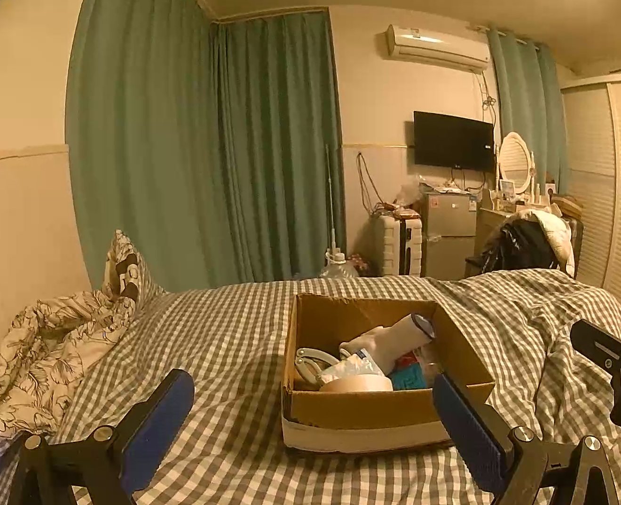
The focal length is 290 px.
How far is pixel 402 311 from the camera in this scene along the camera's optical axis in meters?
0.401

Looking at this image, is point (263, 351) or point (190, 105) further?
point (190, 105)

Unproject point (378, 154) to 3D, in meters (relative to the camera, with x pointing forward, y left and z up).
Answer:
(2.136, -0.520, 0.772)

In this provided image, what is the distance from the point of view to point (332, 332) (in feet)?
1.327

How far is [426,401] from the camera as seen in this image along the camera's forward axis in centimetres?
22.4

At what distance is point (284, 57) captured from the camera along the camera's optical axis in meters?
1.995

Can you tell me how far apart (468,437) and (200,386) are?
37.4 cm

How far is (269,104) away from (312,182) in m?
0.742

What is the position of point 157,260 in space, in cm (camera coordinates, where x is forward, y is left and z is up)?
(117.4, 68.5, -1.8)

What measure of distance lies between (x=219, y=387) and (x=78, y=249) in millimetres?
675

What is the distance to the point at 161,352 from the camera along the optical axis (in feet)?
1.562

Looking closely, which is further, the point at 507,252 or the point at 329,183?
the point at 329,183

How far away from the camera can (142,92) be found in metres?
1.022

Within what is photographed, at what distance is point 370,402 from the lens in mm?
219

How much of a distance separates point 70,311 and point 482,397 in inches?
29.58

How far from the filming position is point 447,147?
6.619 ft

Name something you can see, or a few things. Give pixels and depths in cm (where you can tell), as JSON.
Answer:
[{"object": "white sock", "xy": [398, 339], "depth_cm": 34.3}, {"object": "bed stand green curtains", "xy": [211, 146], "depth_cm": 197.4}, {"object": "small fridge", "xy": [448, 231], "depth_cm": 185.3}, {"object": "cardboard box", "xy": [371, 410], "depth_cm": 22.2}, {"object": "wall television", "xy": [453, 139], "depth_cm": 198.9}, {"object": "floral quilt", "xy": [27, 358]}]

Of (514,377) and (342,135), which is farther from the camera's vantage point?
(342,135)
